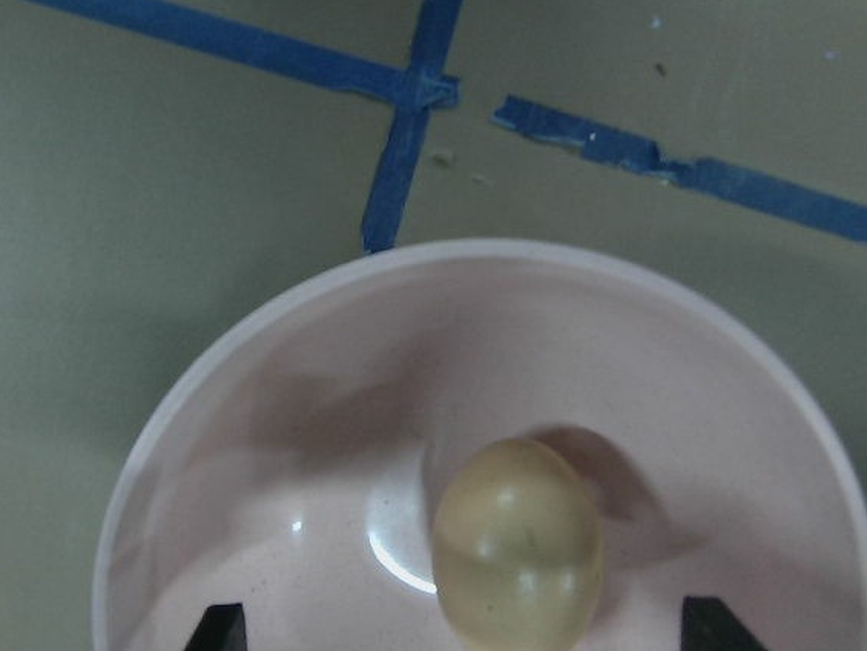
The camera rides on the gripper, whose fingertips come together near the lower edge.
Move the jaws to point at the pink bowl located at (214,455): how far each way? Answer: left by 0.055 m, up by 0.037 m
Give me the in-plane correction for aiming the gripper at the tan egg. Answer: right by 0.013 m, up by 0.015 m
